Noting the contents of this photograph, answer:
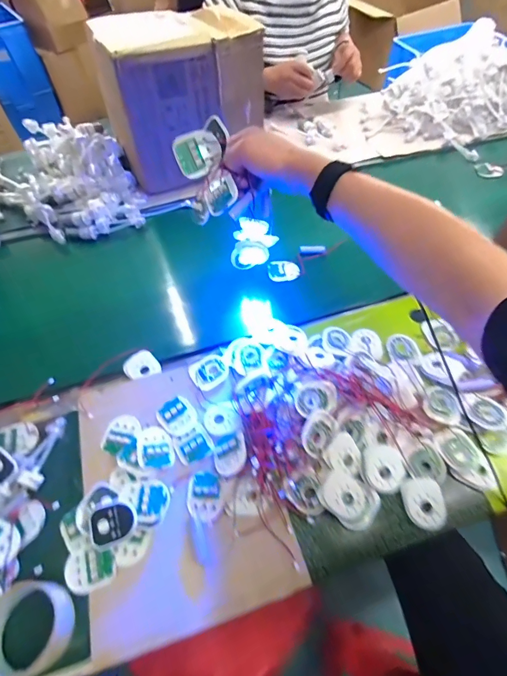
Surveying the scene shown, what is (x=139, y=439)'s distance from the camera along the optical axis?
1.664 ft

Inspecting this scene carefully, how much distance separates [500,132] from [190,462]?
3.713 feet

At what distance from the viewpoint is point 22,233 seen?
0.794m

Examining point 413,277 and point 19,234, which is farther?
point 19,234

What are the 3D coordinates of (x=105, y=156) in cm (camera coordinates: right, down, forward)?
(-32.9, -40.2, 81.5)

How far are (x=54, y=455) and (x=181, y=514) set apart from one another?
20.0cm

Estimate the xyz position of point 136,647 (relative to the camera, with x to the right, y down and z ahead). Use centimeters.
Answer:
(-12.6, 33.5, 39.9)

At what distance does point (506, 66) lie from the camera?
98.7 centimetres

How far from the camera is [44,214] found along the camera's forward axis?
772 mm

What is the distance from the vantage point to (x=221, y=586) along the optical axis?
1.393 ft

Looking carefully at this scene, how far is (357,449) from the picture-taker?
0.495m

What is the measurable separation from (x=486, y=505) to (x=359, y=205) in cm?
40.9

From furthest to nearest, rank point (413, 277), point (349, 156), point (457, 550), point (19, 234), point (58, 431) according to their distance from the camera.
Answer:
point (349, 156) > point (19, 234) > point (457, 550) > point (58, 431) > point (413, 277)

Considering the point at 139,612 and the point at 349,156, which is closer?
the point at 139,612

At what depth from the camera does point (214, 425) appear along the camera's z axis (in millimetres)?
527

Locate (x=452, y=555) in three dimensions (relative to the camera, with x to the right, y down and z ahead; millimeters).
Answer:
(331, 362, 613)

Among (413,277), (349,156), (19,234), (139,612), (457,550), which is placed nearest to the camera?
(413,277)

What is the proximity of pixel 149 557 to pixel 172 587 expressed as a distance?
0.148 feet

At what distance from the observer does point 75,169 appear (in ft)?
2.612

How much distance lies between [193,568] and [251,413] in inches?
7.58

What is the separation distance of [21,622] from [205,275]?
0.705 meters

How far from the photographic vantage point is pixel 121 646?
1.335 feet

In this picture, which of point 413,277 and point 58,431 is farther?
point 58,431
